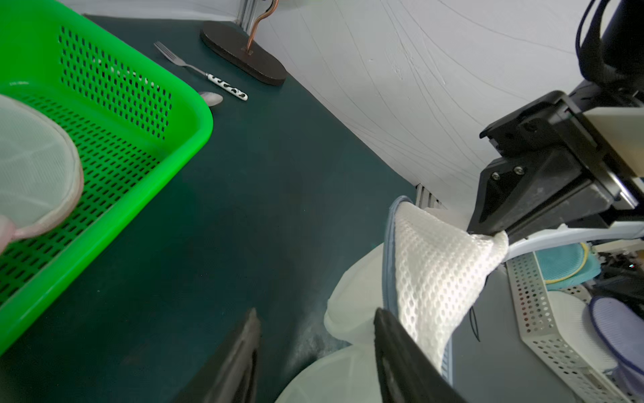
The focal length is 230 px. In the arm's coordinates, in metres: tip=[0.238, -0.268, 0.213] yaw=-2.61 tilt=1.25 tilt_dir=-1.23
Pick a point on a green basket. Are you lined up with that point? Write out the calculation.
Green basket: at (135, 119)
Going straight down, the gripper lands at: (218, 372)
Gap right in the picture ~ -0.182 m
Gap up in the picture ~ 0.244 m
Picture right, in the arm's axes = (cos(yaw), sin(yaw)) = (cos(-2.61), sin(-2.61)) = (-0.862, -0.507)
Picture up, in the arm's axes = (-sin(yaw), cos(yaw)) = (0.507, -0.862)
Move = gap right * picture right + gap up * picture up = -0.182 * (-0.862, -0.507) + 0.244 * (0.507, -0.862) = (0.281, -0.118) m
Goal = tip + move = (0.238, -0.268) + (0.281, -0.118) = (0.519, -0.386) m
Length of the move = sqrt(0.281**2 + (-0.118)**2) = 0.305 m
Lined up (within 0.02 m)? 0.305 >= 0.02, so no
